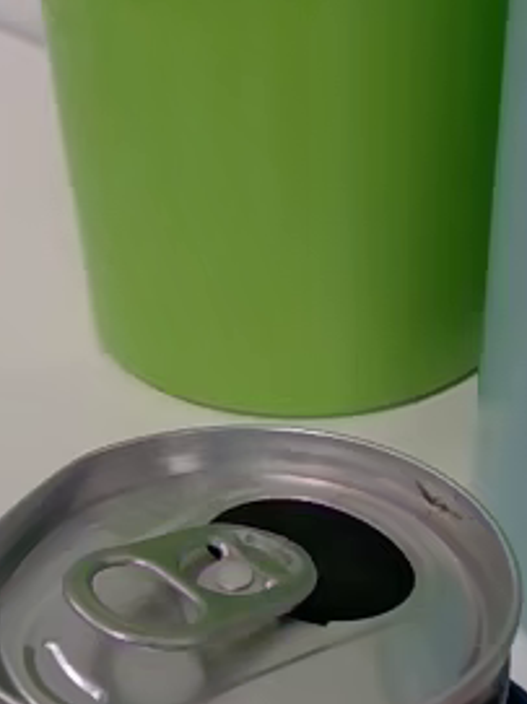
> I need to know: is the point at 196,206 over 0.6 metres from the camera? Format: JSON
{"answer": false}
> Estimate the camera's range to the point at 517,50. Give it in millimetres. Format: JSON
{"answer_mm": 190}
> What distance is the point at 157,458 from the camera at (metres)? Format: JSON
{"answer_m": 0.133}
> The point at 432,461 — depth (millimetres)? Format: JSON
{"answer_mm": 293}
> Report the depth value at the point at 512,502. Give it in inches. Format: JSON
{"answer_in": 9.1}
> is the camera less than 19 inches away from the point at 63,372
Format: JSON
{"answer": true}
